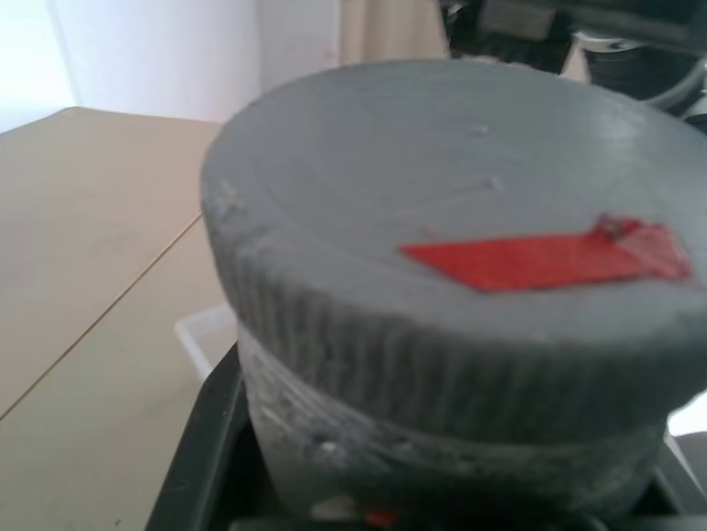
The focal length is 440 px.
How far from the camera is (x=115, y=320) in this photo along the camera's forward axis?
1.025 ft

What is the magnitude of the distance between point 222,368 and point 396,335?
0.041 m

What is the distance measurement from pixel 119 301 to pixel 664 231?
35.3 cm

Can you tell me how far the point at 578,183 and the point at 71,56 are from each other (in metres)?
0.958

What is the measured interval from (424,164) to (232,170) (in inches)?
1.08

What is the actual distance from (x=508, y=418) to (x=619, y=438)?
0.060 feet

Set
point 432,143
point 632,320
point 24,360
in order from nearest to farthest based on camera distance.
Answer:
point 632,320, point 432,143, point 24,360

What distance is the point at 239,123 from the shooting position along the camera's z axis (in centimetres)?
7.1

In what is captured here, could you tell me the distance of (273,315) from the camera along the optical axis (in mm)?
52

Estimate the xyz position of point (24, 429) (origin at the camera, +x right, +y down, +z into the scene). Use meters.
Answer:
(-0.181, 0.090, 0.236)

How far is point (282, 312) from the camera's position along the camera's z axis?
5.0 cm

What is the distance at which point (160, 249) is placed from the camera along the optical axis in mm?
393

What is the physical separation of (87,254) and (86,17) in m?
0.660

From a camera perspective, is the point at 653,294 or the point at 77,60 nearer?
the point at 653,294

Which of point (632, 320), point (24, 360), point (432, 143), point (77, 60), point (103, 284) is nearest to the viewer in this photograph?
point (632, 320)

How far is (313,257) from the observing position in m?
0.049

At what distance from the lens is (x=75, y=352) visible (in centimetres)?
28.4

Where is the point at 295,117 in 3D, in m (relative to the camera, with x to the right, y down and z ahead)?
(-0.010, -0.025, 0.072)

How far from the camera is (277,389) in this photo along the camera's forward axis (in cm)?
6.1

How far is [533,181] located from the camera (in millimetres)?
60

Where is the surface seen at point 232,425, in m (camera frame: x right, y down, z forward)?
(-0.018, 0.024, 0.065)

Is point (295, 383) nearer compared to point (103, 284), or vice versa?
point (295, 383)
